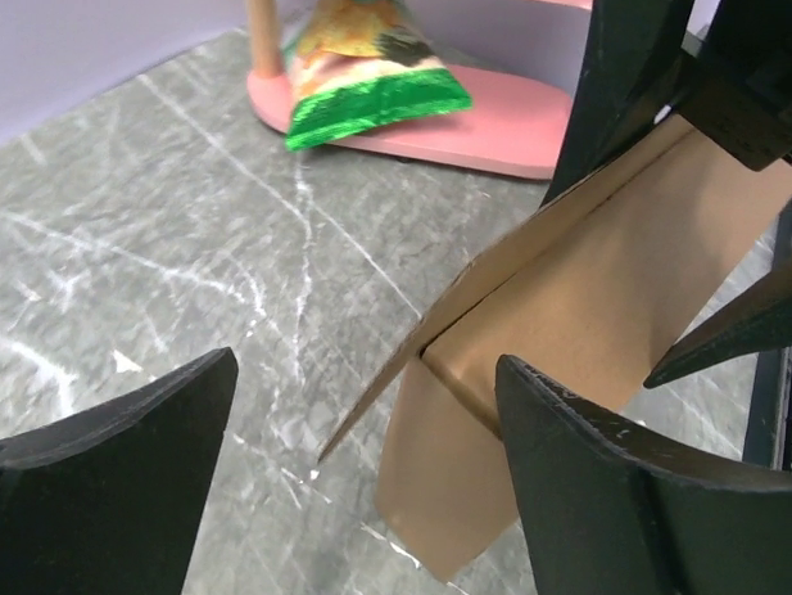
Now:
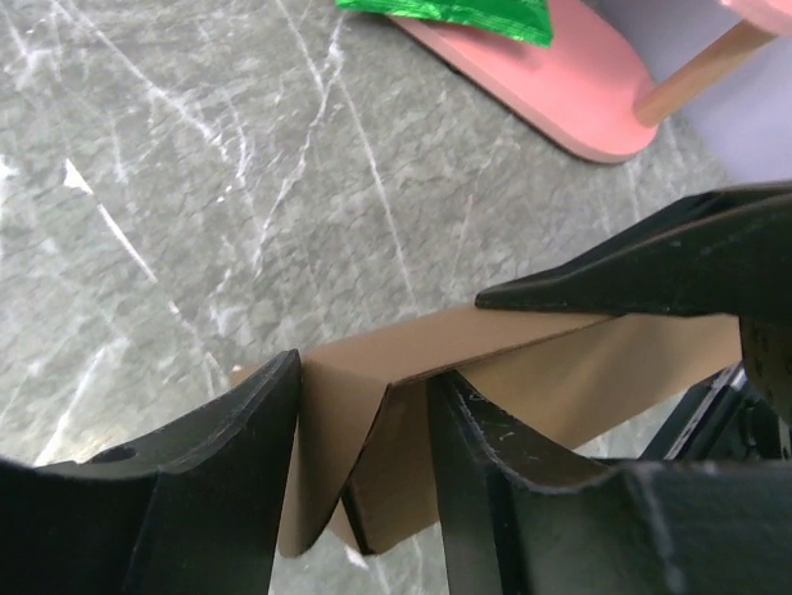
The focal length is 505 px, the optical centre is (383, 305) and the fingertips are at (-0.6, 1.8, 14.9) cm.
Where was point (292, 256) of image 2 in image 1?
[327, 357]
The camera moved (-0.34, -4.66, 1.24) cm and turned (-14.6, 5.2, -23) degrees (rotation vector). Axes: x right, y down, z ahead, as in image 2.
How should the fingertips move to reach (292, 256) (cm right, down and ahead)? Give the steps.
In image 1: (327, 357)
Lens distortion: small
Without the rotation = (327, 357) rotated by (14.6, -5.2, 23) degrees = (290, 194)
Shift in y = 194 - 256 = -62 px
Pixels from centre = 194 - 305 = -111 px
Depth = (focal length × move down - pixels from centre × move ahead) / shift = (505 × (-4.66) - (-111) × 1.24) / (-62) = (-2353.3 - (-137.64)) / (-62) = -2215.66 / (-62) = 35.7 cm
Right of the camera = (x - centre x) × depth / focal length = (292 - 383) × 35.7 / 505 = -6.4 cm
Down from the camera = (y - centre y) × depth / focal length = (256 - 305) × 35.7 / 505 = -3.5 cm
Offset = (right, down, depth) - fingertips = (-6.4, -3.5, 35.7) - (-0.6, 1.8, 14.9) = (-5.8, -5.3, 20.8) cm
Between the fingers? no
